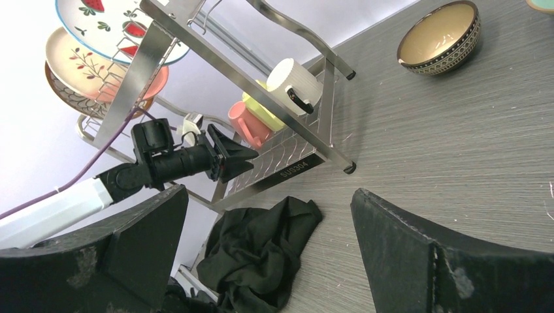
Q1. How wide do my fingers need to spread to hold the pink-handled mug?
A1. About 57 mm.

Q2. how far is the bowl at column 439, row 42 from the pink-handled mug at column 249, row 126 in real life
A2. Roughly 414 mm in a straight line.

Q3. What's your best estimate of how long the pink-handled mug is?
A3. I'd say 118 mm.

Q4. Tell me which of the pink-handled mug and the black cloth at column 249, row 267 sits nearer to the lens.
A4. The black cloth sits closer.

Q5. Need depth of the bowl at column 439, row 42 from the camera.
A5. Estimated at 437 mm.

